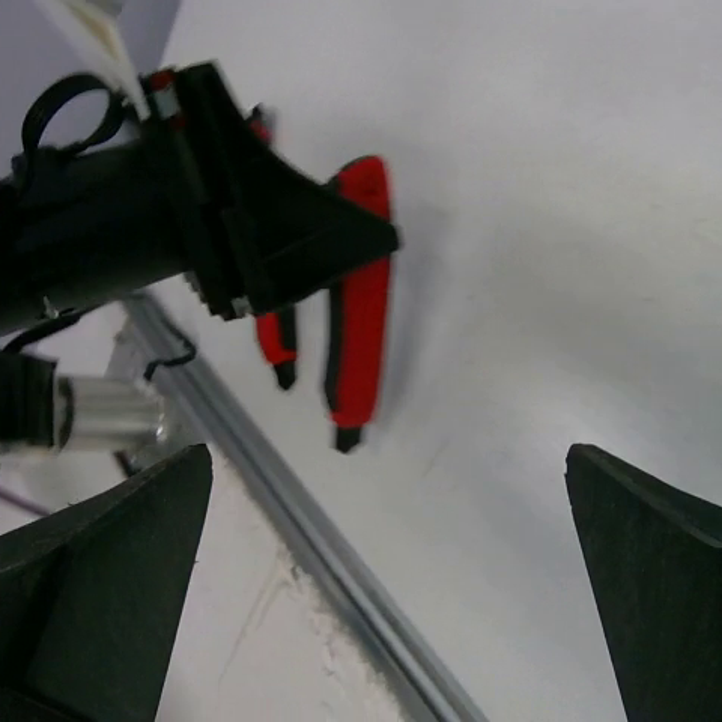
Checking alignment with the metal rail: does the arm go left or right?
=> right
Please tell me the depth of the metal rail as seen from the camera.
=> approximately 32 cm
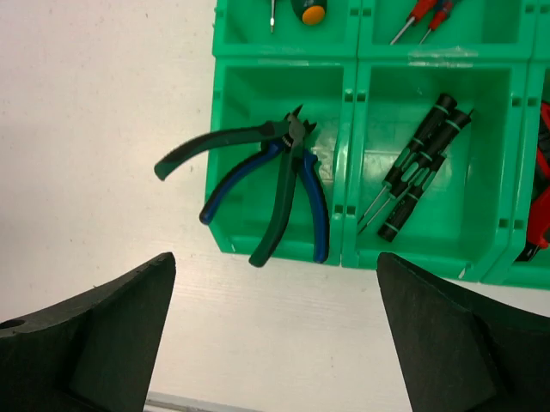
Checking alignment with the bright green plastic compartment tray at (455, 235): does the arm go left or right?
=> right
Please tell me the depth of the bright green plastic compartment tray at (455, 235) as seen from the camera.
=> approximately 32 cm
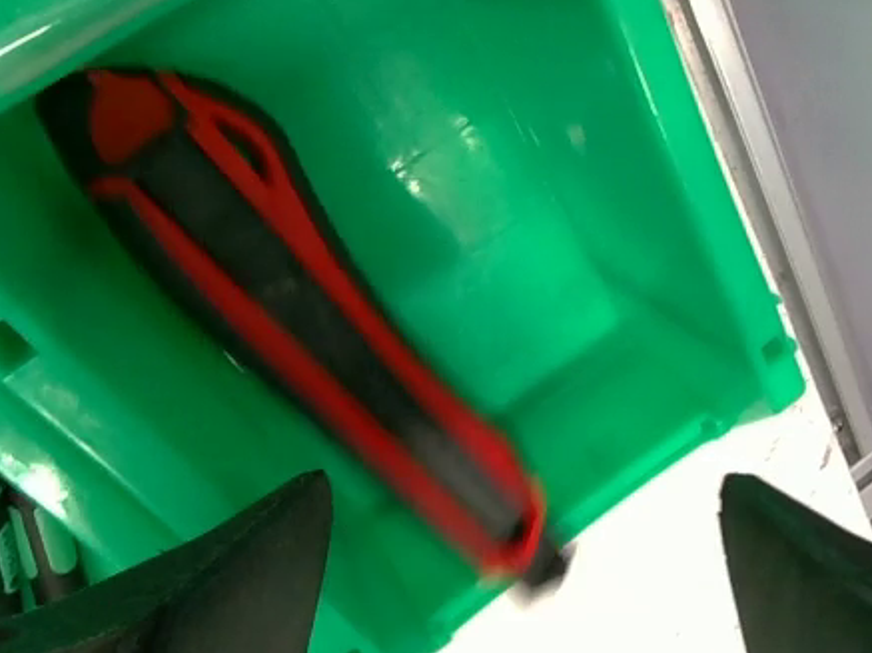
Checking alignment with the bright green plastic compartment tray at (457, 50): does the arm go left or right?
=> left
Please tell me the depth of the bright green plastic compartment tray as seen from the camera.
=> approximately 19 cm
